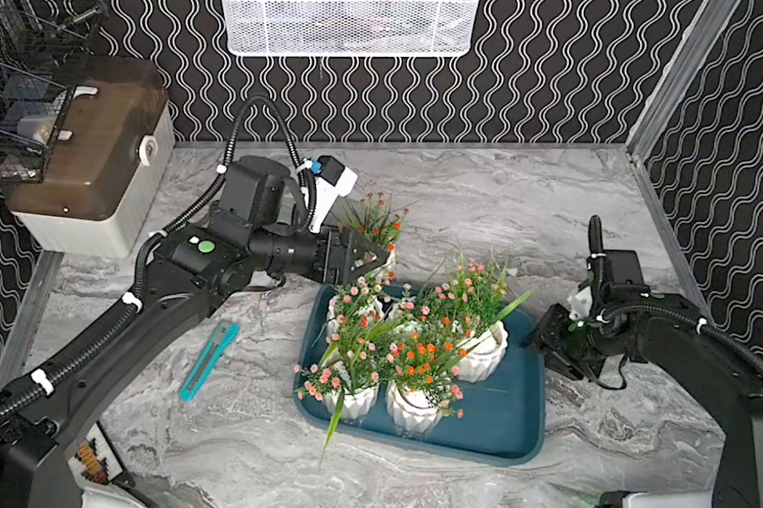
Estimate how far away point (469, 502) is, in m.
0.805
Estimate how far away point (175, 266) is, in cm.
55.2
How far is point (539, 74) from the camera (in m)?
1.135
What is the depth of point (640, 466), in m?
0.834
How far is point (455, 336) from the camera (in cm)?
88.0
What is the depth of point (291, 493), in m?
0.811
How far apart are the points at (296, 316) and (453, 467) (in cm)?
33.5
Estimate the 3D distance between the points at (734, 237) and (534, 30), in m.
0.485
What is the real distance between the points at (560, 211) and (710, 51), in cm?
38.1
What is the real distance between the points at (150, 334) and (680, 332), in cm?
51.4
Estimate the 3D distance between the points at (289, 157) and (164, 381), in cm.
45.3
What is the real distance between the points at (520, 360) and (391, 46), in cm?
53.5
